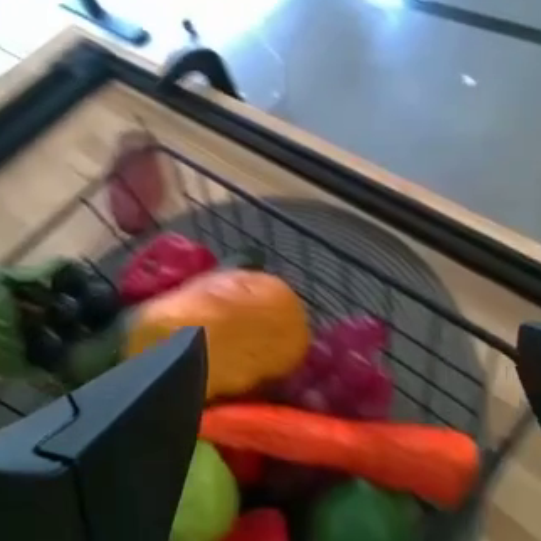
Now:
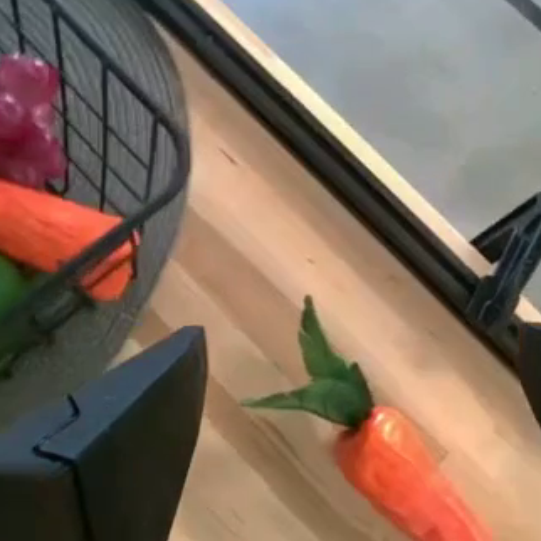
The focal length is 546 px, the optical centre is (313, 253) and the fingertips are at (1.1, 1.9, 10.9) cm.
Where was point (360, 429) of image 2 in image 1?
out of view
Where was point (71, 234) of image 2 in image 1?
[432, 458]
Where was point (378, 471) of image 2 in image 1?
out of view
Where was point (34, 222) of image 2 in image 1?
[403, 454]
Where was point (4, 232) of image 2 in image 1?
[382, 467]
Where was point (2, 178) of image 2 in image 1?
[366, 420]
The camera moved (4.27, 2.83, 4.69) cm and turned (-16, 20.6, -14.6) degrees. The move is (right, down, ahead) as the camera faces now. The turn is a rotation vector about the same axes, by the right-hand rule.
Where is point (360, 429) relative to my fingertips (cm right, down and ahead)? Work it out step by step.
Same point in image 1: out of view, so can't triangulate
Depth ≈ 26.9 cm
Right of the camera = (x − centre x) × depth / focal length = (360 − 313) × 26.9 / 546 = 2.3 cm
Down from the camera = (y − centre y) × depth / focal length = (429 − 253) × 26.9 / 546 = 8.7 cm
Offset = (right, down, depth) − fingertips = (2.3, 8.7, 26.9) − (1.1, 1.9, 10.9) = (1.2, 6.8, 16.0) cm
Between the fingers? no
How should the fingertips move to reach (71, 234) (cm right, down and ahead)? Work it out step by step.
Same point in image 1: (432, 458)
Lens distortion: small
Corrected for the turn = (432, 458) rotated by (16, -20.6, 14.6) degrees = (200, 294)
Disparity in x = 200 − 71 = 129 px
Pixels from centre = 200 − 313 = -113 px
Depth = (focal length × move right − pixels from centre × move ahead) / disparity = (546 × 4.27 − (-113) × 4.69) / 129 = (2331.42 − (-529.97)) / 129 = 2861.39 / 129 = 22.2 cm
Right of the camera = (x − centre x) × depth / focal length = (71 − 313) × 22.2 / 546 = -9.8 cm
Down from the camera = (y − centre y) × depth / focal length = (234 − 253) × 22.2 / 546 = -0.8 cm
Offset = (right, down, depth) − fingertips = (-9.8, -0.8, 22.2) − (1.1, 1.9, 10.9) = (-10.9, -2.7, 11.3) cm
Between the fingers? no
